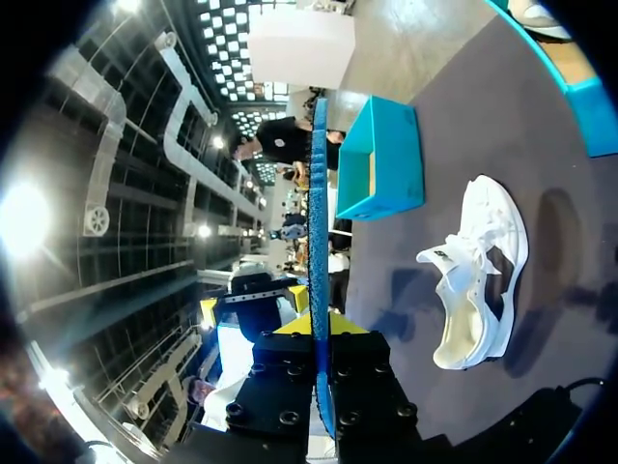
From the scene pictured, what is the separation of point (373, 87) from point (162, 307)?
284.11 inches

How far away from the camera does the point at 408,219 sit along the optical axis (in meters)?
0.52

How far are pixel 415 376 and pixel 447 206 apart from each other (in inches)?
16.36

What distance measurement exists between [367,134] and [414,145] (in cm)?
24.7

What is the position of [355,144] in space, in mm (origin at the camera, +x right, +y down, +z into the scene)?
(131, -367, 734)

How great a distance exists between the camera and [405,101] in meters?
1.79

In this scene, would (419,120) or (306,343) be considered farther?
(419,120)

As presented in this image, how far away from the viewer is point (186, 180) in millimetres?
5239

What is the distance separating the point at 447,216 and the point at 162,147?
6.07 m

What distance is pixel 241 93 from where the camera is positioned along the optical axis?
17.864ft

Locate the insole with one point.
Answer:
[319, 221]

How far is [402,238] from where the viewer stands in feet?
1.81

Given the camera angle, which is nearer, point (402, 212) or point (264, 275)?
point (264, 275)

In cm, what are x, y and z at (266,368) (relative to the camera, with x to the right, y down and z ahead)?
(-2.2, 5.1, 6.5)

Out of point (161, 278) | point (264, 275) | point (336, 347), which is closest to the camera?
point (336, 347)

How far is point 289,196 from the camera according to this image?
7005 mm

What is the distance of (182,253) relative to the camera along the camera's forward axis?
5389mm

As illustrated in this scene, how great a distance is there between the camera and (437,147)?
15.18 inches
